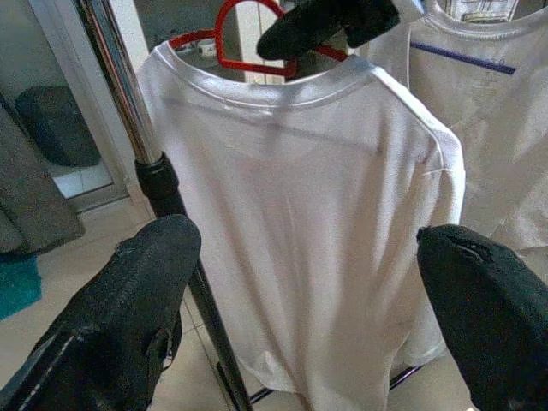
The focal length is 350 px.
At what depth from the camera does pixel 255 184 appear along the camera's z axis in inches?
15.60

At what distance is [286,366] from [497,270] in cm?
68.7

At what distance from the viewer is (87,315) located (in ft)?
0.201

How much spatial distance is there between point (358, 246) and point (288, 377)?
472 mm

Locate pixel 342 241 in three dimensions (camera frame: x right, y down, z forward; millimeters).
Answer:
(74, 39, 390)

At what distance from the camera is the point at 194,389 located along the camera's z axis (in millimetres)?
879

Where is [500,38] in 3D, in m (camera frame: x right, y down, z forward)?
(0.271, -0.202, 0.419)

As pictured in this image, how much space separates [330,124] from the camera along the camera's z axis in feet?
1.028

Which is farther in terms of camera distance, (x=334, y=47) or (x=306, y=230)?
(x=306, y=230)

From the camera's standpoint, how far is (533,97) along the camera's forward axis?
0.418 m

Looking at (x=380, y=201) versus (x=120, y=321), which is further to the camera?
(x=380, y=201)

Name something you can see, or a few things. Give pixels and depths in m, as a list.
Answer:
- shirt [318, 205]: 0.376 m

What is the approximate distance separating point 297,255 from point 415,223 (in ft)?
0.553

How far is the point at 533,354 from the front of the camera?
63 millimetres

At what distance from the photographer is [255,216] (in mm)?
432

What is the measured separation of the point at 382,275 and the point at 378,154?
14.2 cm

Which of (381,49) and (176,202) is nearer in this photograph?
(176,202)

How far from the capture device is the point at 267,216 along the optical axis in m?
0.424
